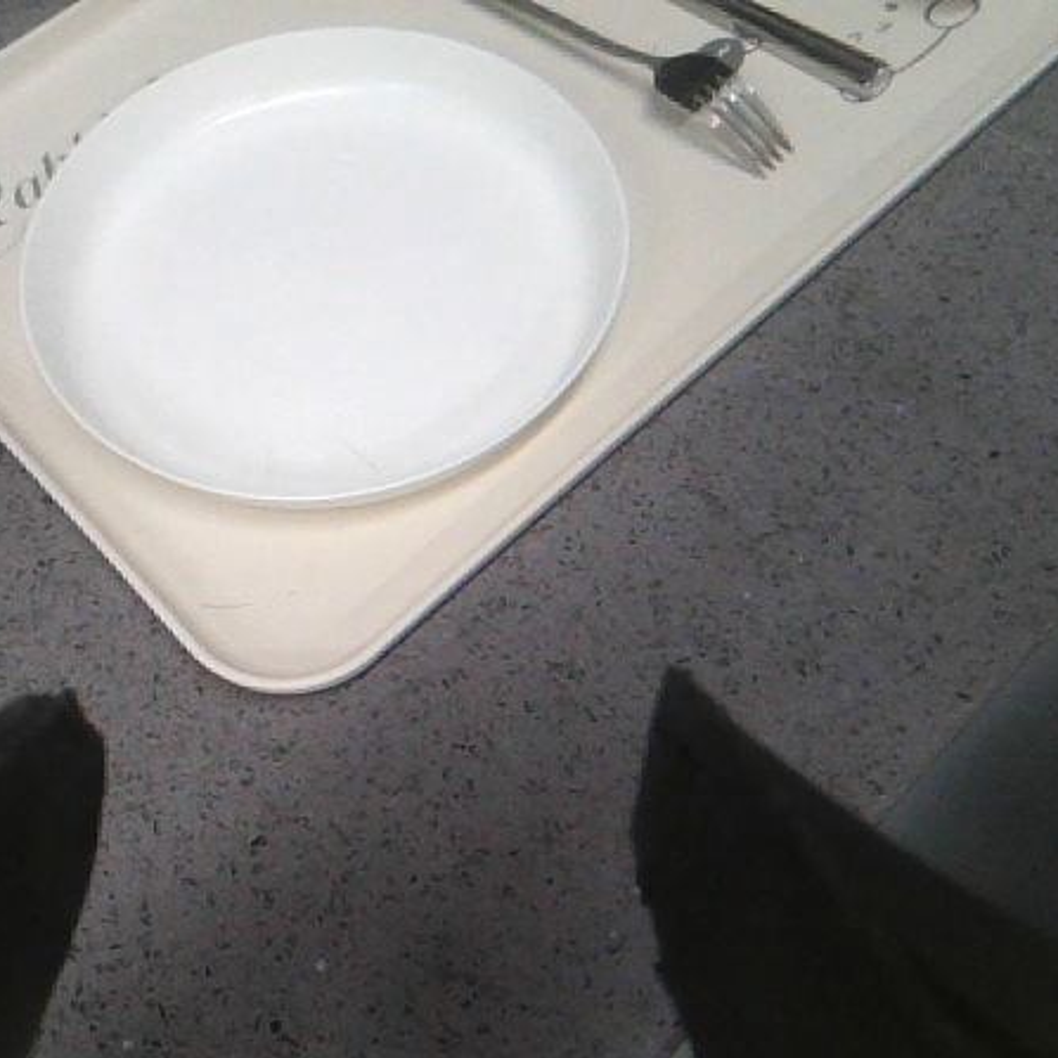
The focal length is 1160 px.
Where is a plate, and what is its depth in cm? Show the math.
Pixel: (323, 266)
Edge pixels: (22, 267), (626, 267)
Size in pixels = 626 - 22 = 604 px
True size: about 18.3 cm
Distance = focal length * true size / size in pixels = 1160 * 18.3 / 604 = 35.1 cm
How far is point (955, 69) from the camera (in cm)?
38.3
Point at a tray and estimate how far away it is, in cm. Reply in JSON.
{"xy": [285, 597], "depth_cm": 31.6}
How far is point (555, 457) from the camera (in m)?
0.328
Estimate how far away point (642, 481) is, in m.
0.323
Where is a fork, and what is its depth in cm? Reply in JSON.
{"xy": [701, 81], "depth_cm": 37.5}
